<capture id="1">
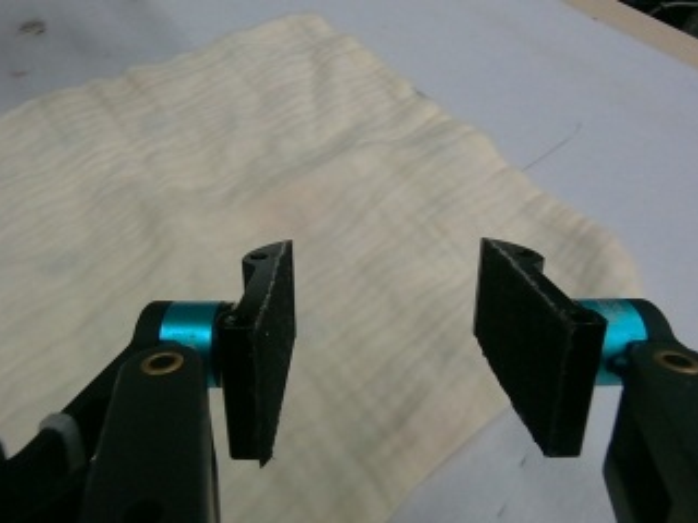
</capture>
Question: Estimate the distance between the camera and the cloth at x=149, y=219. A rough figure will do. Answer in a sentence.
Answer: In this image, the depth of the cloth at x=149, y=219 is roughly 0.22 m.

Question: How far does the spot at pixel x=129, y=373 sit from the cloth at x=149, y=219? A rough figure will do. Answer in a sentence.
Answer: In the real scene, the cloth at x=149, y=219 and the spot at pixel x=129, y=373 are separated by 0.17 m, point to point.

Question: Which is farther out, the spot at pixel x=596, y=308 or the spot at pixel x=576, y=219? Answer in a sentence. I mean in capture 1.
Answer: Of the two, the spot at pixel x=596, y=308 and the spot at pixel x=576, y=219, the farther is the spot at pixel x=576, y=219.

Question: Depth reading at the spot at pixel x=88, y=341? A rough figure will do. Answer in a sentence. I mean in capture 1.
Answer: The estimated depth of the spot at pixel x=88, y=341 from the camera is 0.18 m.

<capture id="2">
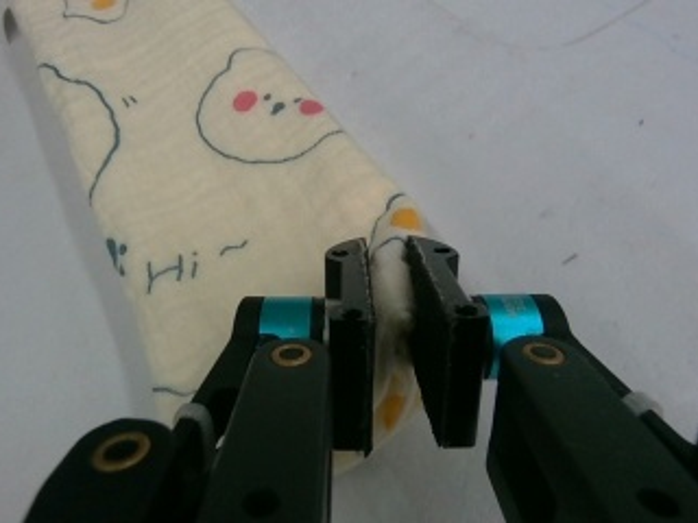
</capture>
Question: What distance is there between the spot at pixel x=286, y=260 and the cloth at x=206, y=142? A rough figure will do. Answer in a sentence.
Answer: The distance of the spot at pixel x=286, y=260 from the cloth at x=206, y=142 is about 0.06 m.

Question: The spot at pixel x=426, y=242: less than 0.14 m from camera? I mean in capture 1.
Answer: Nope

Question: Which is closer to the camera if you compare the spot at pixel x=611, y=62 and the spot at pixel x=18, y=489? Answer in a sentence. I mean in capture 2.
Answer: Between the spot at pixel x=611, y=62 and the spot at pixel x=18, y=489, the one more in the foreground is the spot at pixel x=18, y=489.

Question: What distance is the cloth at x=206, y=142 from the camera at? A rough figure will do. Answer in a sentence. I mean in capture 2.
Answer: Measured from the camera, the cloth at x=206, y=142 is 0.15 m away.

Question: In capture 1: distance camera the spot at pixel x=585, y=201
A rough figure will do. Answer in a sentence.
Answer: Seen from the camera, the spot at pixel x=585, y=201 lies at a depth of 0.24 m.

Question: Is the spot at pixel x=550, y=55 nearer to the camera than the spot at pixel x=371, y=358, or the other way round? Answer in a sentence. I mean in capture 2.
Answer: Of the spot at pixel x=371, y=358 and the spot at pixel x=550, y=55, the lower depth value goes to the spot at pixel x=371, y=358.

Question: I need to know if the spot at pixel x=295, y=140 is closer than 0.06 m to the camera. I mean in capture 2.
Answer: Nope

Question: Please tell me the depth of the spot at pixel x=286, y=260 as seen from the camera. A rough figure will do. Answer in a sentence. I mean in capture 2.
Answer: The picture puts the spot at pixel x=286, y=260 at a depth of 0.11 m.

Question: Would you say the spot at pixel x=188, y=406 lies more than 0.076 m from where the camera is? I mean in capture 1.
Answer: Nope

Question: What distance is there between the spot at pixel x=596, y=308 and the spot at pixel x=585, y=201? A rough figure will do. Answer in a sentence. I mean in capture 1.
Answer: The real-world distance between the spot at pixel x=596, y=308 and the spot at pixel x=585, y=201 is approximately 0.18 m.

